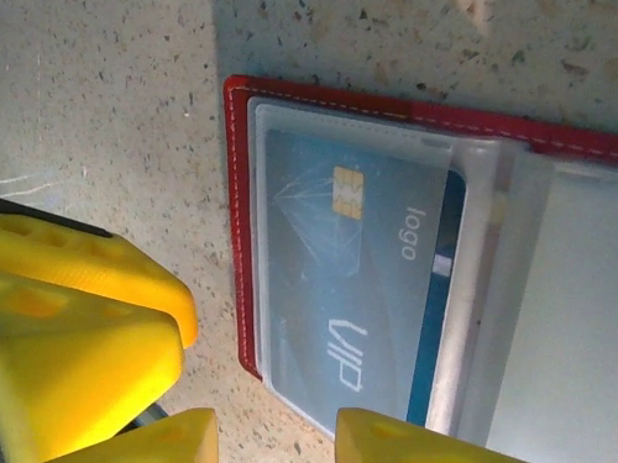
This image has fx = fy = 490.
| sideways offset of the blue card at [367, 272] from fingertips (millimeters; positive means right) | +21 |
| the blue card at [367, 272] range from camera (millimeters) | 111 |
